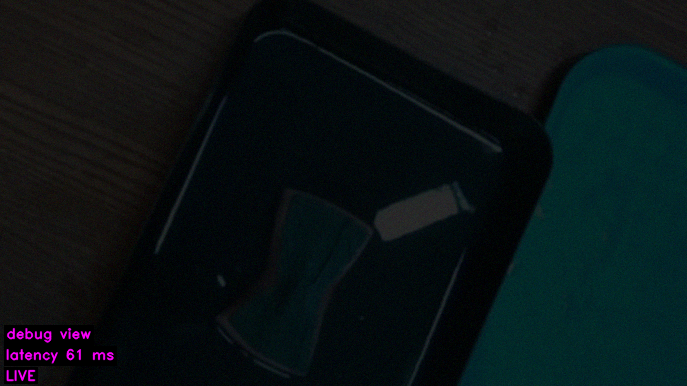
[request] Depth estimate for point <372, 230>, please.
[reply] ~38.5 cm
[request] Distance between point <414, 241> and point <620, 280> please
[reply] ~13.5 cm
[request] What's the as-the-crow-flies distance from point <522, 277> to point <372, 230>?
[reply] ~9.7 cm
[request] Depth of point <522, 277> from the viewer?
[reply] ~40.8 cm
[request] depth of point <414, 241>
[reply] ~39.0 cm
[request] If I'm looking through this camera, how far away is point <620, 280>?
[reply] ~42.3 cm
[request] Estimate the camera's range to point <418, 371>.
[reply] ~38.5 cm
